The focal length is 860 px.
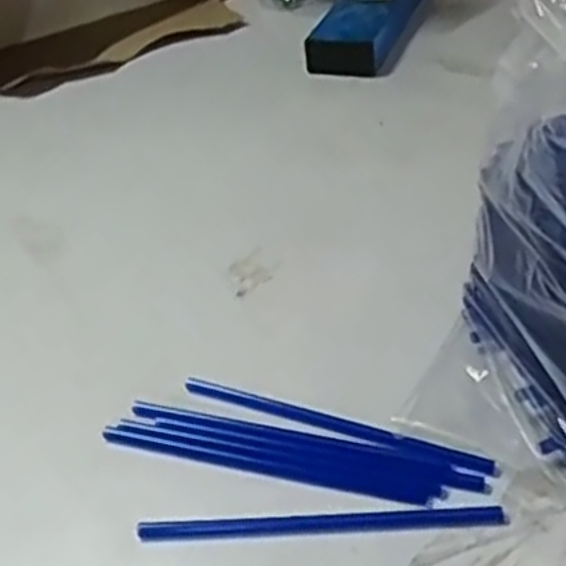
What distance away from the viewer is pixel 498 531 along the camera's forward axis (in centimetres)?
50.4

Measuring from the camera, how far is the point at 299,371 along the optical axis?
62.9 cm

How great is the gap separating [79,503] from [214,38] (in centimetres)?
72.0

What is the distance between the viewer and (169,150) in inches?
35.16

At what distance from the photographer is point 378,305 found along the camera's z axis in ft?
2.221

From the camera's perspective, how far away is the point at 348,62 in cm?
99.1

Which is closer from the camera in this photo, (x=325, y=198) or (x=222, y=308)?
(x=222, y=308)

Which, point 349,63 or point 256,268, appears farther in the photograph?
point 349,63

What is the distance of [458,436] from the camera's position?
0.546m

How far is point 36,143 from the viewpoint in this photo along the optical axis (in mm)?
929

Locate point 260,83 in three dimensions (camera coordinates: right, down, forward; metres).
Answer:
(-0.026, -0.228, 0.976)

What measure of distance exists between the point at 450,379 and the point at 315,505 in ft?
0.445

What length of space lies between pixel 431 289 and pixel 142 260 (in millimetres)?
253

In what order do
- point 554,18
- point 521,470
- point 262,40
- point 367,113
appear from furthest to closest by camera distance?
point 262,40
point 367,113
point 521,470
point 554,18

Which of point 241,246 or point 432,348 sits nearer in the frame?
point 432,348

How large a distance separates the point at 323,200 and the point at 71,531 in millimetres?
396

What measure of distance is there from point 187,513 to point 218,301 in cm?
20.6

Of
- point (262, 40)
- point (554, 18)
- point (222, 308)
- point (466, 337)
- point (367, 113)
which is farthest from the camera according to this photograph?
point (262, 40)

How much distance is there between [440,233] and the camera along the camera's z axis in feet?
2.432

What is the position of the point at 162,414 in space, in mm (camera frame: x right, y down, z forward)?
(-83, 91, 588)

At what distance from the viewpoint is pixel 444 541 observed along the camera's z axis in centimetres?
49.9

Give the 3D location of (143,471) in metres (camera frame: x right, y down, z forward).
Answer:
(-0.090, 0.123, 0.552)

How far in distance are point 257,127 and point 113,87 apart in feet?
0.726
